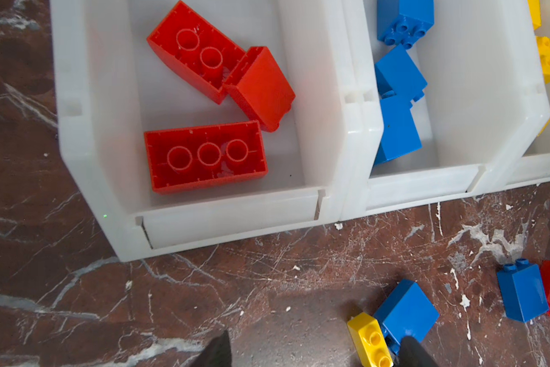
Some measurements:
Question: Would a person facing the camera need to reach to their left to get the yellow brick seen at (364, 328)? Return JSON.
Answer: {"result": "yes"}

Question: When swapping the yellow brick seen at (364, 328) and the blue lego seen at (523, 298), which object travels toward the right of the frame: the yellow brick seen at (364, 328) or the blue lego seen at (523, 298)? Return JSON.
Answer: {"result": "the yellow brick"}

